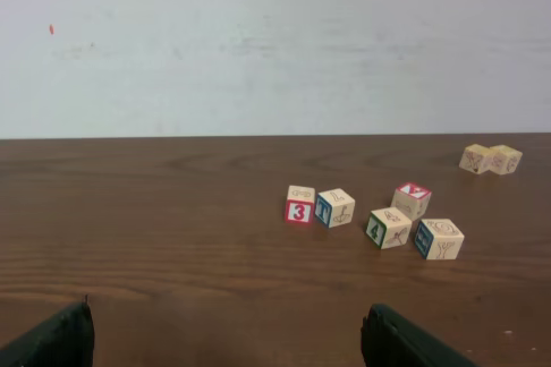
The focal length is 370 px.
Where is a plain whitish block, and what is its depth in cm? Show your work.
Pixel: (336, 203)
Opposite edges: (315, 207), (354, 207)
Span in the image = 354 - 315 = 39 px
Physical span ≈ 4.1 cm
Distance from the camera = focal length × physical span / span in the image = 370 × 4.1 / 39 = 38.9 cm
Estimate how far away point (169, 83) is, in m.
0.557
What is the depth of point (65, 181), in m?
0.480
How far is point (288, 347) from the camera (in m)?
0.277
